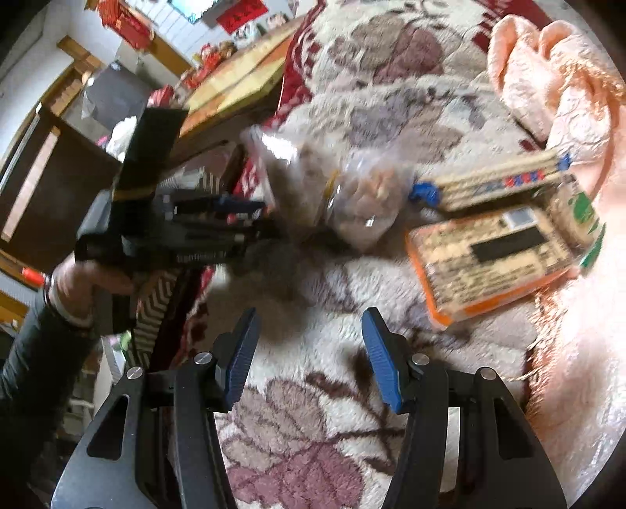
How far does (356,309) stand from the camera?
151 mm

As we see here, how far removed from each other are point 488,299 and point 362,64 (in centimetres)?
34.8

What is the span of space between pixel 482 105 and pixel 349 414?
311 millimetres

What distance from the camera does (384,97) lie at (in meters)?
0.228

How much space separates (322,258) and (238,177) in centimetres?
23.4

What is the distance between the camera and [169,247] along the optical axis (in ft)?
0.411

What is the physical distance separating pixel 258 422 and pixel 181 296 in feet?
0.631

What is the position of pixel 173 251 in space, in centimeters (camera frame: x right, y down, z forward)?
(-8.2, -0.3, 12.8)

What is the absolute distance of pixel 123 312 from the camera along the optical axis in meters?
0.162

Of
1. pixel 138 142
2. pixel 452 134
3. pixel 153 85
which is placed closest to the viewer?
pixel 138 142

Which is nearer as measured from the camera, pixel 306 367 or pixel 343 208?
pixel 343 208

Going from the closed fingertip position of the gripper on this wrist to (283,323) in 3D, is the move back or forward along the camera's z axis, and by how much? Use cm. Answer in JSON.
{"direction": "forward", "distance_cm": 5.1}

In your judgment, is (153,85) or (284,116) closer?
(284,116)

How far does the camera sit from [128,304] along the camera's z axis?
6.38 inches

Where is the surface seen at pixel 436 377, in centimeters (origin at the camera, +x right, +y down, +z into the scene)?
(4.0, 3.8, 6.1)

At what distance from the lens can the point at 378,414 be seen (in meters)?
0.122

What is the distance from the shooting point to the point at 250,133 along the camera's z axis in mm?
156

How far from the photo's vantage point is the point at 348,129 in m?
0.236

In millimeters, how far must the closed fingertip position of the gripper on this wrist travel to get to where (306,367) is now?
51

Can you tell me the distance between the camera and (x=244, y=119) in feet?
1.754

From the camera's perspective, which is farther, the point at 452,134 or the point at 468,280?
the point at 452,134

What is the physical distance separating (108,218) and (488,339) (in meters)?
0.241

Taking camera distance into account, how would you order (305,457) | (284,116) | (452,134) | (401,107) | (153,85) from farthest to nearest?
(153,85) > (284,116) > (401,107) > (452,134) > (305,457)

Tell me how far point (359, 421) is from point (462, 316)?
9.1cm

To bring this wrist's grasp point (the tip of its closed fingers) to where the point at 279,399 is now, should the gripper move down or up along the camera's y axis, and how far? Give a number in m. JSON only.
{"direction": "down", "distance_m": 0.070}

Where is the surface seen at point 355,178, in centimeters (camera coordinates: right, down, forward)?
(2.5, -4.4, 12.9)

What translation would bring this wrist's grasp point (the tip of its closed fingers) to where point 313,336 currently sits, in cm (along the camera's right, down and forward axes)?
(0.1, 2.0, 3.5)
